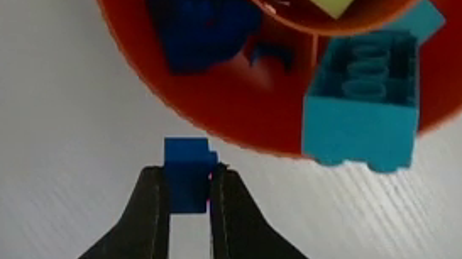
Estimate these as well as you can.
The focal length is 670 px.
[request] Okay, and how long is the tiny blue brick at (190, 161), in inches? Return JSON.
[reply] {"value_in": 0.6}
